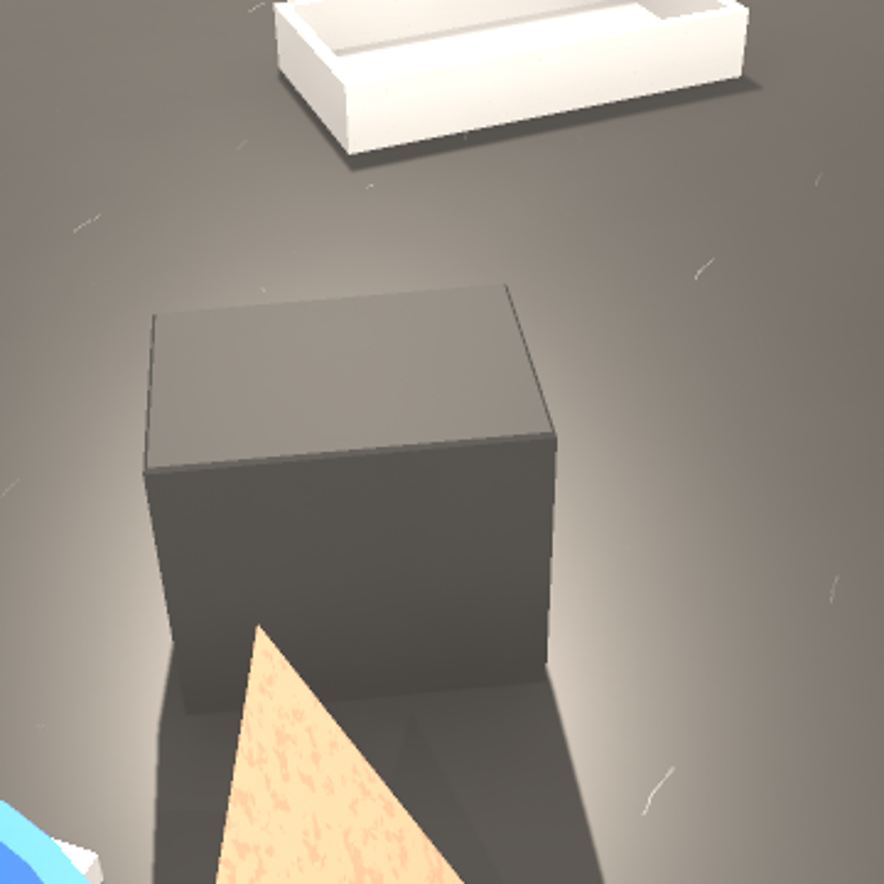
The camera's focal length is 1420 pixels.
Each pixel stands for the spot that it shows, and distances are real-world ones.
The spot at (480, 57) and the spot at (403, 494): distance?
10.6 in
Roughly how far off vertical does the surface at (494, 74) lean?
0 deg
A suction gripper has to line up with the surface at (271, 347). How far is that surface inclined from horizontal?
0 deg
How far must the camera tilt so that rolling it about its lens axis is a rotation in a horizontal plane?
53 deg
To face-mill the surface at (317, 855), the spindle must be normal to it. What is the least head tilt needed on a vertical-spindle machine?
64 deg
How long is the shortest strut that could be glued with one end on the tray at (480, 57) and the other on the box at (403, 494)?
7.7 in
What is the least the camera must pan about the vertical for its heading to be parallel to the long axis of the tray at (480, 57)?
69 deg
